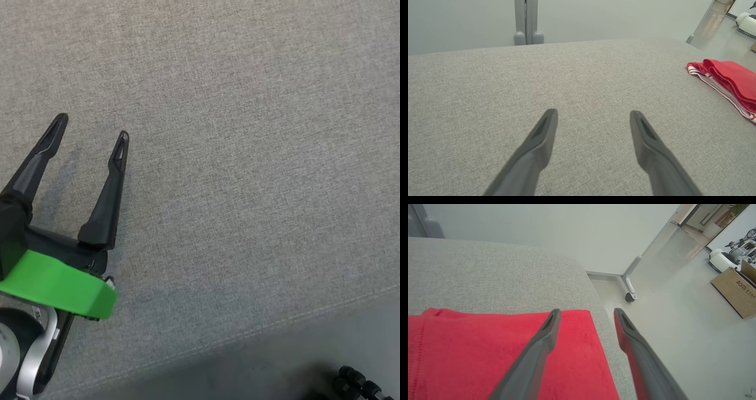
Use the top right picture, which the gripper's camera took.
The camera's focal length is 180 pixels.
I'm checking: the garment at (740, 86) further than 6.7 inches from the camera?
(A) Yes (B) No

(A) Yes

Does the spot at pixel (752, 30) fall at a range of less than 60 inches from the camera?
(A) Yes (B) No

(B) No

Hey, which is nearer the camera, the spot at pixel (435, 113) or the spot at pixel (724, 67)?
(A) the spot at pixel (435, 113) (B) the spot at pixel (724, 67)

(A) the spot at pixel (435, 113)

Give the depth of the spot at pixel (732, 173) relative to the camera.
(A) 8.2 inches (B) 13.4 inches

(A) 8.2 inches

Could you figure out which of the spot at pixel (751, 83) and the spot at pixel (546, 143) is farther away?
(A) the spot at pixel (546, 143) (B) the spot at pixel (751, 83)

(B) the spot at pixel (751, 83)

